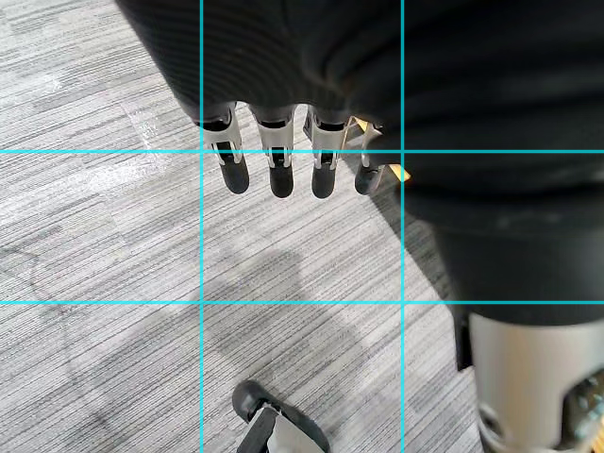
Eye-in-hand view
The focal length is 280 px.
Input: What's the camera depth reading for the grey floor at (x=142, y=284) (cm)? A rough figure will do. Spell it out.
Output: Fifty centimetres
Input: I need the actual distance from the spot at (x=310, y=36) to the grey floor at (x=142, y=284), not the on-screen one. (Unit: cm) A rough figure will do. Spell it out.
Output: Fifty-five centimetres
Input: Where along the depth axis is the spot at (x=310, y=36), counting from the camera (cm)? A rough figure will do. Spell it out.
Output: Five centimetres
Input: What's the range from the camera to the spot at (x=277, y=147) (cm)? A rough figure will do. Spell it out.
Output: Fifteen centimetres
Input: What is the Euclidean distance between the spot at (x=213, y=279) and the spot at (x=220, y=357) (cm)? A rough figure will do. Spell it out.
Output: Fourteen centimetres
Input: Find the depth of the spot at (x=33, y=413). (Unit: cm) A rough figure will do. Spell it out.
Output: Forty-three centimetres
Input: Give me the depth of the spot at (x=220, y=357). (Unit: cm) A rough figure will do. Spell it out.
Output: Forty-nine centimetres
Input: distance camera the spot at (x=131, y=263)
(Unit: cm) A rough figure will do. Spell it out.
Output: Fifty-one centimetres
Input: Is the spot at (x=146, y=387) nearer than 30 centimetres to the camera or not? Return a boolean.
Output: False
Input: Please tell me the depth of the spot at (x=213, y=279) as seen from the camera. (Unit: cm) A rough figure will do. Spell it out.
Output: Fifty-three centimetres
